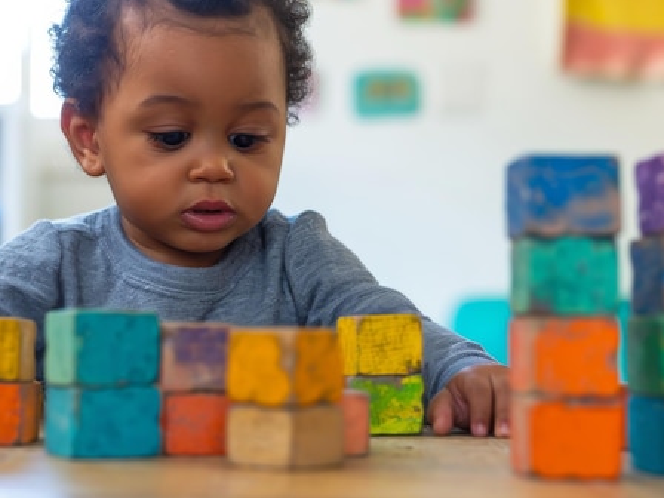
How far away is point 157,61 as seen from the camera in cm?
129

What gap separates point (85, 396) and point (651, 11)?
9.75 feet

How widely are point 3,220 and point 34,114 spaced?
507 mm

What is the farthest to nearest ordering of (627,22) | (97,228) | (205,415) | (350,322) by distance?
(627,22)
(97,228)
(350,322)
(205,415)

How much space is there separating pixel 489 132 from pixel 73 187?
138 cm

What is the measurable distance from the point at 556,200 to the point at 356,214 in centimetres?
272

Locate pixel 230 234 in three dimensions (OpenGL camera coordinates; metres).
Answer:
(-0.13, 0.02, -1.39)

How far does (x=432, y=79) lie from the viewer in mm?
3414

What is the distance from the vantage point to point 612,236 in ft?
2.35

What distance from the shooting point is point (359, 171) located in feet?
11.2

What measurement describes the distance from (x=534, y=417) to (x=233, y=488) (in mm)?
204

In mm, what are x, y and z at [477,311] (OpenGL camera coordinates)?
(396, -171, -2895)

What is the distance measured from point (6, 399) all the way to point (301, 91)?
3.40 ft

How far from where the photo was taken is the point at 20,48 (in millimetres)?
3629

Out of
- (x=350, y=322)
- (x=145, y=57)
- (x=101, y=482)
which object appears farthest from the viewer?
(x=145, y=57)

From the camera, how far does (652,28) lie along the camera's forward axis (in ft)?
11.0

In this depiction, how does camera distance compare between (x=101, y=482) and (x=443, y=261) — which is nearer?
(x=101, y=482)

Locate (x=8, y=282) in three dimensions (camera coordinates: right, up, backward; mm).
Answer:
(-422, -44, -1361)

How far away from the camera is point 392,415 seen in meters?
1.00

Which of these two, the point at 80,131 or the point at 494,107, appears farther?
the point at 494,107

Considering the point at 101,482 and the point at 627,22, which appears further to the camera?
the point at 627,22

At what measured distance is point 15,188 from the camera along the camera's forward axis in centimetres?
322

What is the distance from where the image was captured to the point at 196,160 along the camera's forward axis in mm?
1280
